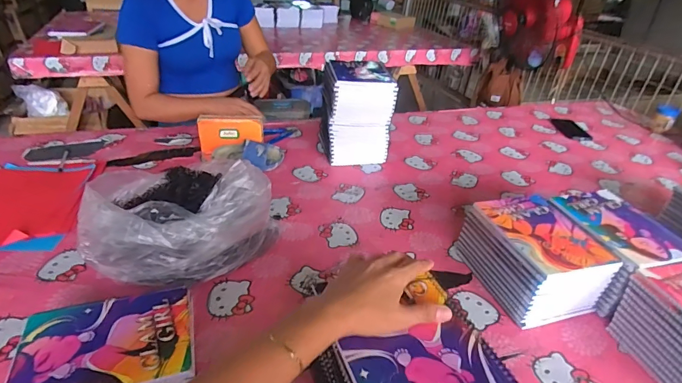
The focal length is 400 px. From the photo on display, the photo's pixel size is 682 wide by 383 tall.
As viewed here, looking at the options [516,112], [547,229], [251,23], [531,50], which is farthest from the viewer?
[531,50]

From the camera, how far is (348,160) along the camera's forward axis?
43.36 inches

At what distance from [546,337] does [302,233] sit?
47.3 cm

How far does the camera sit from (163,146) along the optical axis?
1145 mm

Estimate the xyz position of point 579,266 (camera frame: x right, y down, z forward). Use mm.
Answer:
(366, 115, 614)

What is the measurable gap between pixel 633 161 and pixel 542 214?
0.762 m

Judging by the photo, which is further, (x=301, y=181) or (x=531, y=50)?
(x=531, y=50)

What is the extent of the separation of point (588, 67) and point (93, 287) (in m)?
2.233

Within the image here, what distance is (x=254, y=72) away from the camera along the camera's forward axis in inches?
44.27

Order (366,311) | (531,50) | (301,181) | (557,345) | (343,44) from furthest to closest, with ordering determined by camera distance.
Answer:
(343,44) → (531,50) → (301,181) → (557,345) → (366,311)

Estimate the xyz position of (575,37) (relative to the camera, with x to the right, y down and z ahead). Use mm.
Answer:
(1148, -757, 1963)

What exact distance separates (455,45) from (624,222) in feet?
7.417

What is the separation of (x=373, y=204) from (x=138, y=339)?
564mm

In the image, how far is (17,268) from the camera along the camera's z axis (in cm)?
70.9

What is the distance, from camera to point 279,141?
1.204 meters

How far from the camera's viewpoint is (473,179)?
1076 millimetres

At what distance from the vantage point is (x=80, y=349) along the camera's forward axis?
19.78 inches

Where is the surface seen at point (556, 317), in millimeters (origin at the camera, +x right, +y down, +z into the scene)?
(362, 212, 673)

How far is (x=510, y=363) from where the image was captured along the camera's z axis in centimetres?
59.8

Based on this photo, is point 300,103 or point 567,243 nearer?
point 567,243

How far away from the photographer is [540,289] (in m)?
0.606

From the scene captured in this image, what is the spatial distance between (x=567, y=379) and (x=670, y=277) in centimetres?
22.9

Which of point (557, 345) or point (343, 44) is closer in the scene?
point (557, 345)
